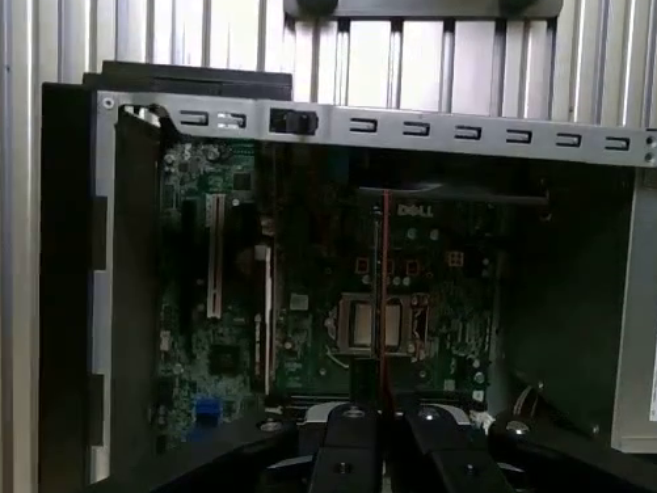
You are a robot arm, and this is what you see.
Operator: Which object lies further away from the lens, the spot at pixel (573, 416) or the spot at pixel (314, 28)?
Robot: The spot at pixel (314, 28) is the farther one.
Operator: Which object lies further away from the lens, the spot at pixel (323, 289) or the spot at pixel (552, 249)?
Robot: The spot at pixel (323, 289), I'd say.
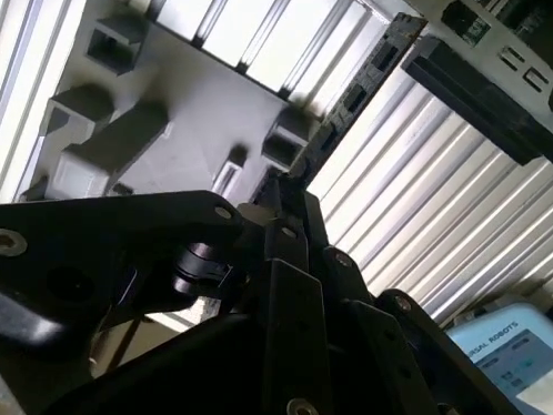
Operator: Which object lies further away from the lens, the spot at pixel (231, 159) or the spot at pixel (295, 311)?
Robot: The spot at pixel (231, 159) is the farther one.
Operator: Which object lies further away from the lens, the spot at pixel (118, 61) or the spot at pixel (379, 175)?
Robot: The spot at pixel (379, 175), I'd say.
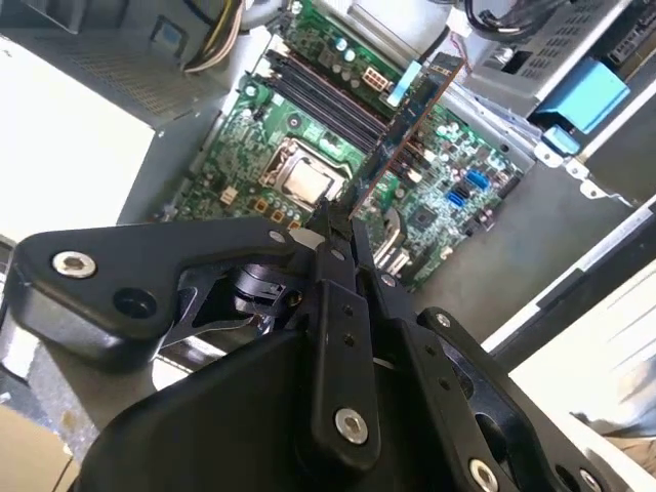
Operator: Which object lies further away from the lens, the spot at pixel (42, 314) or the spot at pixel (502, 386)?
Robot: The spot at pixel (502, 386) is the farther one.
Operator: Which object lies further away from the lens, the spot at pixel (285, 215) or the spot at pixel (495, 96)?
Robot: The spot at pixel (285, 215), I'd say.
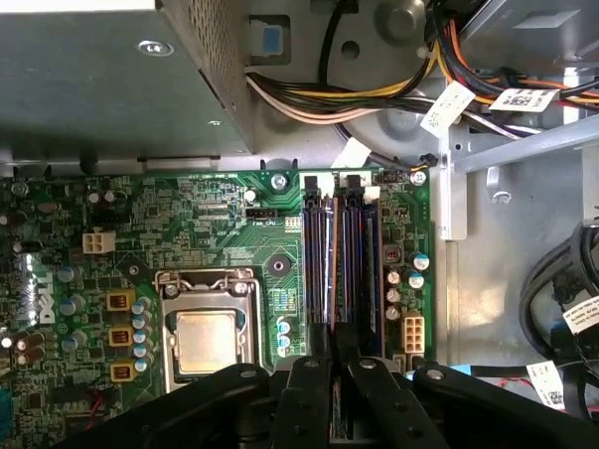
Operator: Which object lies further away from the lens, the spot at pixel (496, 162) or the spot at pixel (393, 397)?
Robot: The spot at pixel (496, 162), I'd say.
